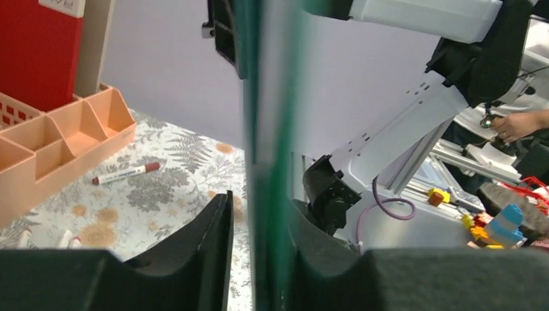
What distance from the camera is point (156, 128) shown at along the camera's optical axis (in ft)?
2.396

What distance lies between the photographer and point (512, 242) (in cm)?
79.3

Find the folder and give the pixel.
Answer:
(269, 119)

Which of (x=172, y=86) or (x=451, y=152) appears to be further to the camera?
(x=451, y=152)

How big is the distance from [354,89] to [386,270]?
808 mm

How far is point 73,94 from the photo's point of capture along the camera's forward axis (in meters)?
0.551

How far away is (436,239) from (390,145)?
1.301 ft

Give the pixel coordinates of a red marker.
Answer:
[126,173]

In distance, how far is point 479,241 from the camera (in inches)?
32.04

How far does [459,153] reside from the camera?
1360 mm

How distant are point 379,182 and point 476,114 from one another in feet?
2.628

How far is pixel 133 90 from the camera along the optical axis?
823mm

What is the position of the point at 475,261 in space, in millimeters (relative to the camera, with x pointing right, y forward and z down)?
(20, 35, 11)

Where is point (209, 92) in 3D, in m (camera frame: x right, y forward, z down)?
(-0.159, 0.819, -0.153)

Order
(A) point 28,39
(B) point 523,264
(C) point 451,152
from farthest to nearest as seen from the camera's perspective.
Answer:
(C) point 451,152, (A) point 28,39, (B) point 523,264

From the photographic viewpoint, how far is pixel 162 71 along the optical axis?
0.799 m

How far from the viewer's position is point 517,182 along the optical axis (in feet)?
4.427

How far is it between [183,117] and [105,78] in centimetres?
21.4

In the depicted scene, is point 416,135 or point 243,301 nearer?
point 243,301
